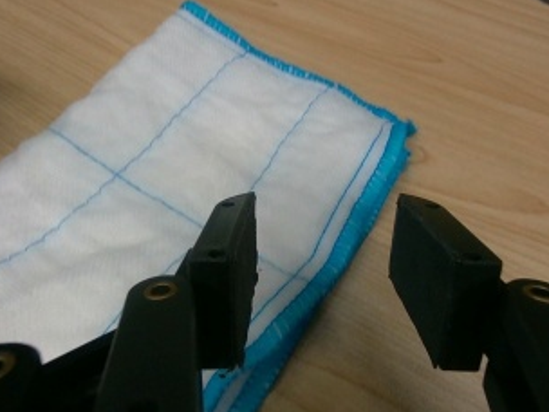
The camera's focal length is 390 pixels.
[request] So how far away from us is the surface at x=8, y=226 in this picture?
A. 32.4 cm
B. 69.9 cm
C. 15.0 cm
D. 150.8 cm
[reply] C
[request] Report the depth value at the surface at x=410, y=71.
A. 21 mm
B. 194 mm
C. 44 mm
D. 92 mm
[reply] B
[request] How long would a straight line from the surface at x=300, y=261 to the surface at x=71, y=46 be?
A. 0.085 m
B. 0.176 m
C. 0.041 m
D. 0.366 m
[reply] B
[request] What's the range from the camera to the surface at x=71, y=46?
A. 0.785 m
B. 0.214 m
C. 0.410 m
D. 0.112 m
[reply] B
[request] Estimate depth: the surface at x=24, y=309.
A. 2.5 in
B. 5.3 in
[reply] B
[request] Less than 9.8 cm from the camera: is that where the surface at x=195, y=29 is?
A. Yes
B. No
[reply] B
